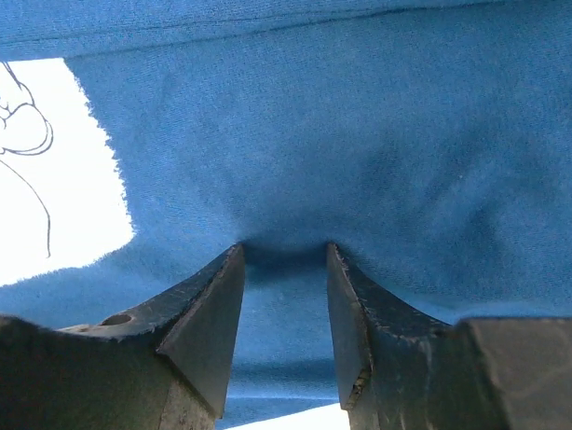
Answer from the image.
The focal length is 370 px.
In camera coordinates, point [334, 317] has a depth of 5 inches.
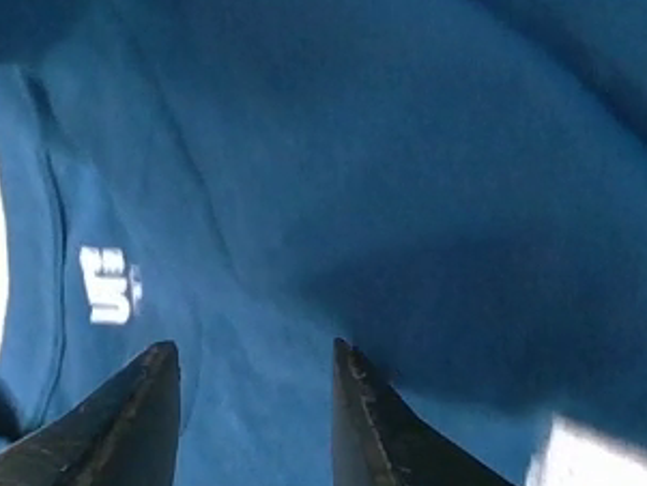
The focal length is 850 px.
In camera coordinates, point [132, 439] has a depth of 4 inches.
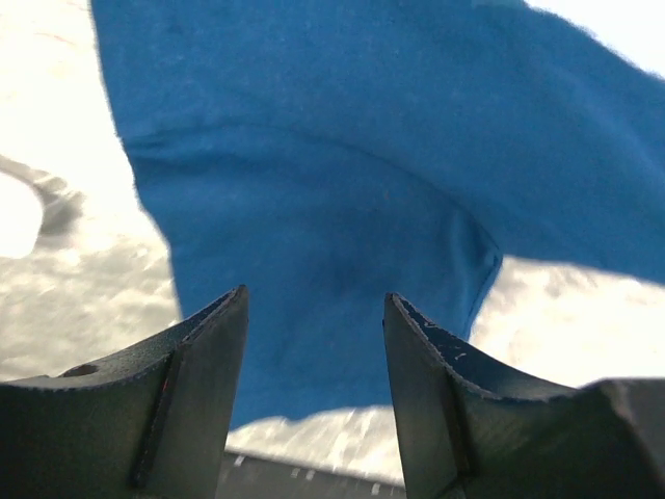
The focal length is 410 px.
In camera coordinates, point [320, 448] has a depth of 11 inches.
